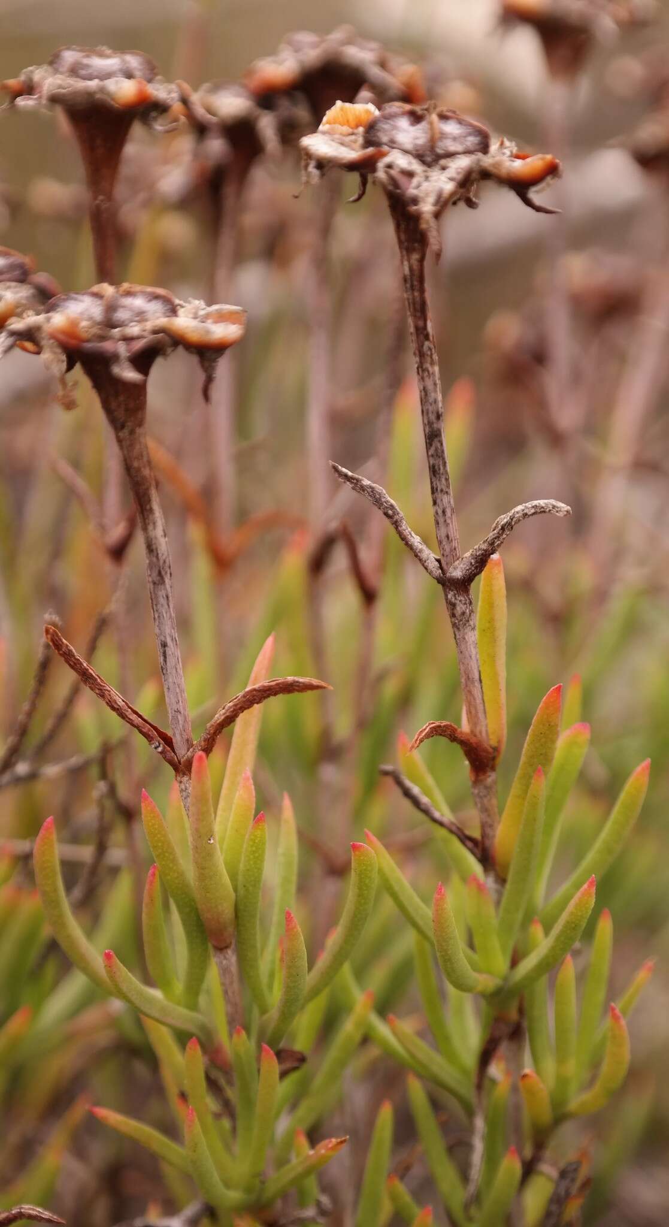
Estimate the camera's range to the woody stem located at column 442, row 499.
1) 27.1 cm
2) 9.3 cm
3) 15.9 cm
2
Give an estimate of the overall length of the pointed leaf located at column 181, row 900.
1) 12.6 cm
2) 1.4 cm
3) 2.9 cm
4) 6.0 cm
2
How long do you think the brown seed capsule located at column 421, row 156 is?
1.5 cm
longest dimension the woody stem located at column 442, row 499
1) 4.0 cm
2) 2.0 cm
1
